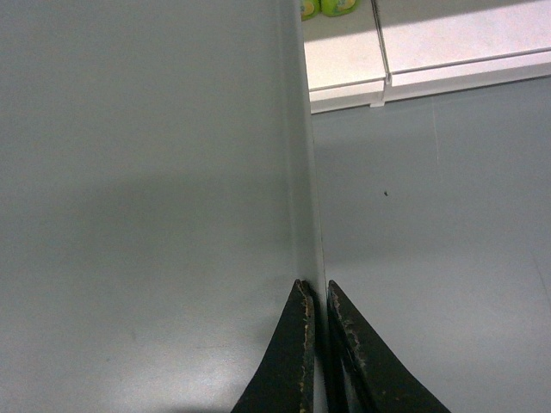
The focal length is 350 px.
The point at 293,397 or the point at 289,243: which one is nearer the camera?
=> the point at 293,397
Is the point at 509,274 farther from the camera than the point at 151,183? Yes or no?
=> yes
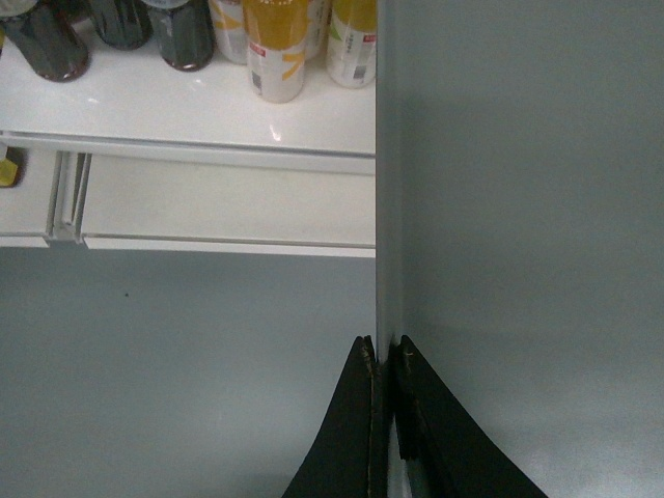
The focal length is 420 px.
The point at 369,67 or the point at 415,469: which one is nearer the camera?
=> the point at 415,469
